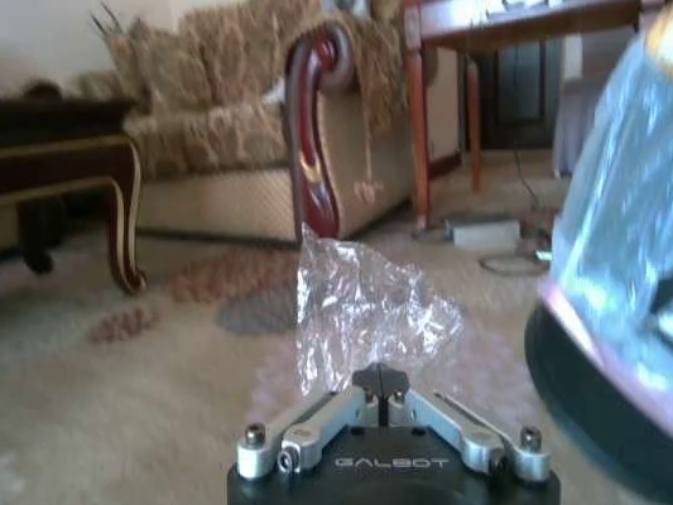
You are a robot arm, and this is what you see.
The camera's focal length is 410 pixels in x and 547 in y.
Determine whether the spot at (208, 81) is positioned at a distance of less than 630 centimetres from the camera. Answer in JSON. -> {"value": true}
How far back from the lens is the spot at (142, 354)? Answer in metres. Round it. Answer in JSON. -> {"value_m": 1.09}
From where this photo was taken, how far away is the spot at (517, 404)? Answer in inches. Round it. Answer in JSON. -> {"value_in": 29}
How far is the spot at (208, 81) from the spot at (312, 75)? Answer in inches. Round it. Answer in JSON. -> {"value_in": 51}
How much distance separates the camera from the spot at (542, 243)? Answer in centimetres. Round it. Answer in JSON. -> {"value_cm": 146}
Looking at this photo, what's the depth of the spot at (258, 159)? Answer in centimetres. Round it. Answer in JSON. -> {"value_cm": 167}
